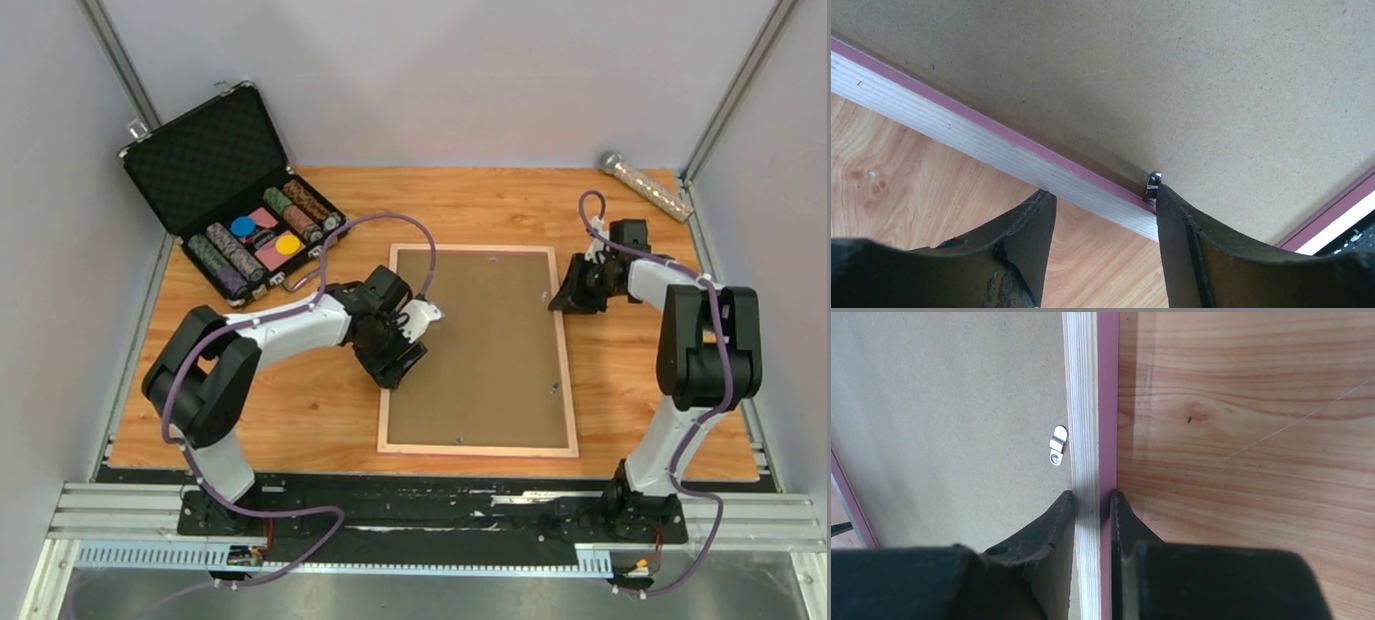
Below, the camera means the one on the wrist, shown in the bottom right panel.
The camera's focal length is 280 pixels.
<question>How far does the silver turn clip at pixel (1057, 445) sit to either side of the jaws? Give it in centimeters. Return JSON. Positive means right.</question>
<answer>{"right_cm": -1.7}</answer>
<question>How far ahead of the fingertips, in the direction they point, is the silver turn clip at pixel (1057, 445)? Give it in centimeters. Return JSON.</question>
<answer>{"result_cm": 2.3}</answer>
